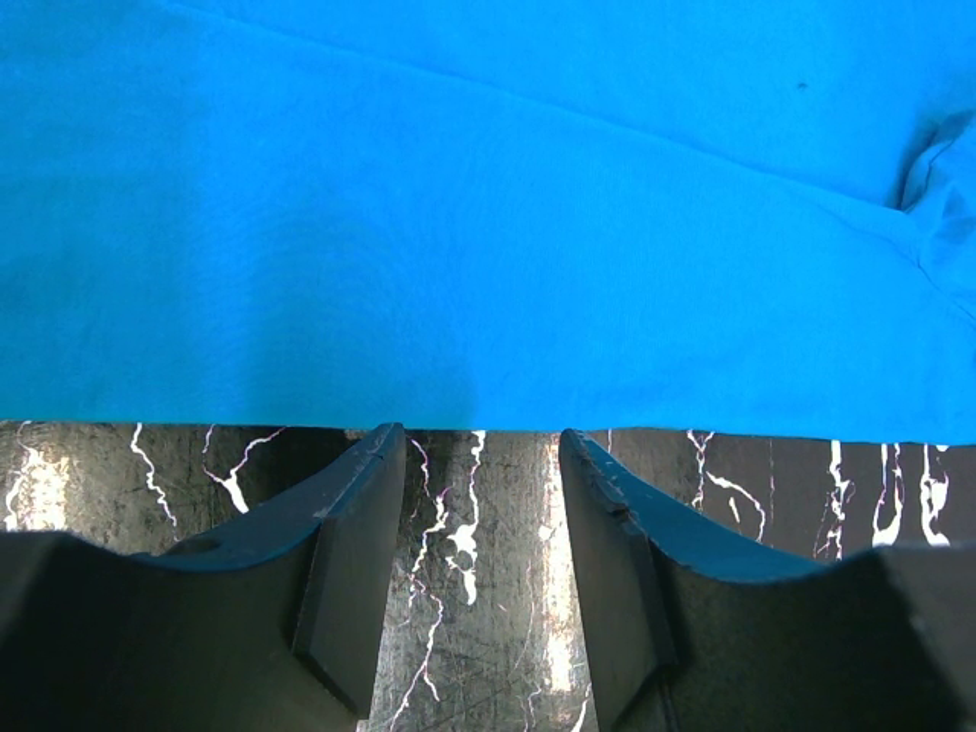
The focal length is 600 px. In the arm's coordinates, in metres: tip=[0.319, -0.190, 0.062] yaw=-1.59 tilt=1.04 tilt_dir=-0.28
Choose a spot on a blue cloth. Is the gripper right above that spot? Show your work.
Blue cloth: pixel (452, 214)
Going straight down, the gripper lands at: (419, 446)
Offset right in the image ≈ 0.008 m
Offset up in the image ≈ 0.078 m
Image right, in the arm's axes = (cos(yaw), sin(yaw)) = (cos(-1.59), sin(-1.59)) = (-0.019, -1.000)
Image up, in the arm's axes = (-sin(yaw), cos(yaw)) = (1.000, -0.019)
Move = offset right · image right + offset up · image up = 0.008 · (-0.019, -1.000) + 0.078 · (1.000, -0.019) = (0.078, -0.009) m
Target = tip + move = (0.319, -0.190) + (0.078, -0.009) = (0.397, -0.199) m
Length of the move = √(0.078² + (-0.009)²) = 0.079 m
Lined up (within 0.02 m)? 0.079 ≥ 0.02, so no
